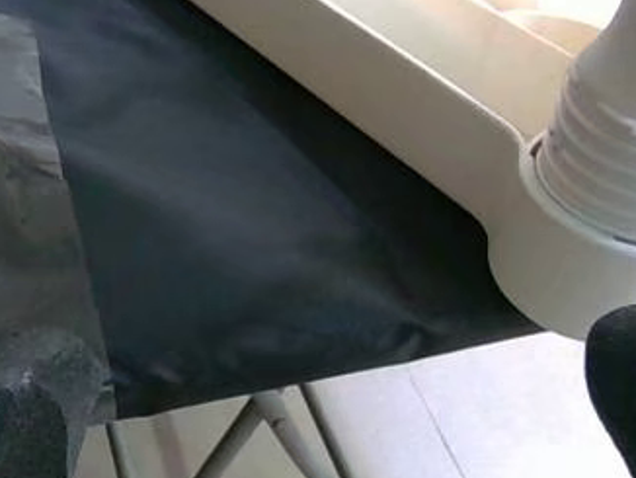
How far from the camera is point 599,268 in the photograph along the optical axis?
19.7 cm

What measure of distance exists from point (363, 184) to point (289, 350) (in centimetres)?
6.7

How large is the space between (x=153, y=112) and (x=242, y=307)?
8.6 centimetres

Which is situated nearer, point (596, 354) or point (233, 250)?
point (596, 354)

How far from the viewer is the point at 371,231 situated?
233 mm

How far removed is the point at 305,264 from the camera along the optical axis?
0.715ft

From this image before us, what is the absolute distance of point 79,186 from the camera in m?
0.222

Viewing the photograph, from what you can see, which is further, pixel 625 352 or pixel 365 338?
pixel 365 338

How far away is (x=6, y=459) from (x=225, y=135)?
19.0 centimetres

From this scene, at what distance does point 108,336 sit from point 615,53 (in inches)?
5.31

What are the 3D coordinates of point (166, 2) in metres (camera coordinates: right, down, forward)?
(-0.059, -0.092, 0.307)

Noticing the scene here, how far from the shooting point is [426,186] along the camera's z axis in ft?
0.819

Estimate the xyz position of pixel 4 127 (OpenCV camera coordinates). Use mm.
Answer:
(-93, -33, 232)

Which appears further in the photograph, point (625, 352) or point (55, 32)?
point (55, 32)

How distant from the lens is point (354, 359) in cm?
20.9

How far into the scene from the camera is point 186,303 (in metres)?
0.202

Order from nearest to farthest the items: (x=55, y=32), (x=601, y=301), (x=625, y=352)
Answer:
(x=625, y=352), (x=601, y=301), (x=55, y=32)

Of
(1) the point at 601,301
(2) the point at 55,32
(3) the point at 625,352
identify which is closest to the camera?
(3) the point at 625,352

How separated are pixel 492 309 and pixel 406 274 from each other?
0.026 meters

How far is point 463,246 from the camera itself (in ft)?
0.769

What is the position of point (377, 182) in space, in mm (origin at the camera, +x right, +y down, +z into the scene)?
(19, -18, 248)

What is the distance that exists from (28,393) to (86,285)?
12.4cm

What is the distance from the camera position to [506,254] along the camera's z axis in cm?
21.8
